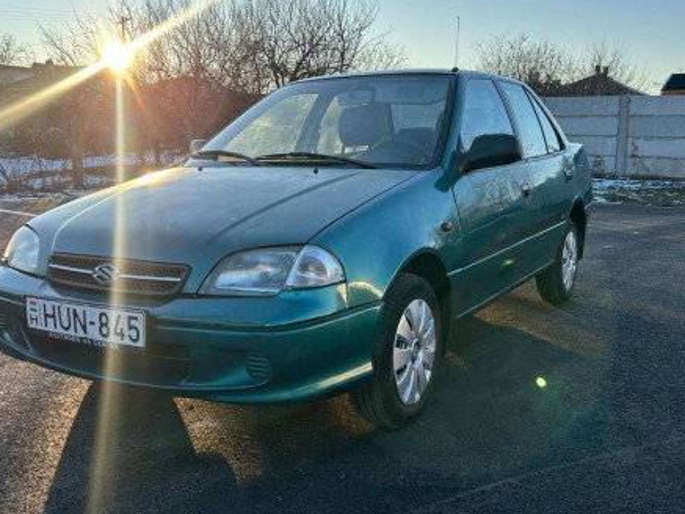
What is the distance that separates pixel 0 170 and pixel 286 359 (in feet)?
45.6

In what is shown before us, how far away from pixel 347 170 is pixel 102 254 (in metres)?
1.23

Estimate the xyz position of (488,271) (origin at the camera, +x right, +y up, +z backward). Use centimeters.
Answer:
(77, -8, -368)

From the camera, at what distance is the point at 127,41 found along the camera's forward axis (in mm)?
18061

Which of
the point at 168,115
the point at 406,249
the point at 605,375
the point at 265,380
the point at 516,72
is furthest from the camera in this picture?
the point at 516,72

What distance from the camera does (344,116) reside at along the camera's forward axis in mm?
3911

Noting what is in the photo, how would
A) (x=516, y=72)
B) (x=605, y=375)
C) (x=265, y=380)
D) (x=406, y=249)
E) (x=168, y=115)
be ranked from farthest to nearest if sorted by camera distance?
(x=516, y=72)
(x=168, y=115)
(x=605, y=375)
(x=406, y=249)
(x=265, y=380)

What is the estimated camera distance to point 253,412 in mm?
3244

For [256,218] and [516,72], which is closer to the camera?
[256,218]

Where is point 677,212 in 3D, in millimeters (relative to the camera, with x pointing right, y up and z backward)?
(5699, 765, -11837)

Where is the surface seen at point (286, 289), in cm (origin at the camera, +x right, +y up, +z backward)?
(-20, -11, -246)

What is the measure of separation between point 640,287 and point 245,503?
14.9 feet

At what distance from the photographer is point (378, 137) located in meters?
3.64

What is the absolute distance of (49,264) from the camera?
110 inches

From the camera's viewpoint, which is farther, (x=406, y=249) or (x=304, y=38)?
(x=304, y=38)

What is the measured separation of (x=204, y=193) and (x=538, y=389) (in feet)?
6.30

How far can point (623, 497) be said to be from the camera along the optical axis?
2500 mm

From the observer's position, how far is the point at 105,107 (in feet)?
53.2

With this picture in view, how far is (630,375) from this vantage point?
3767 millimetres

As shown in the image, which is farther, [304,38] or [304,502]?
[304,38]

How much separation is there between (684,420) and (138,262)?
8.16ft

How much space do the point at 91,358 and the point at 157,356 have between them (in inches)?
13.1

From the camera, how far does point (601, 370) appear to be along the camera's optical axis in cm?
384
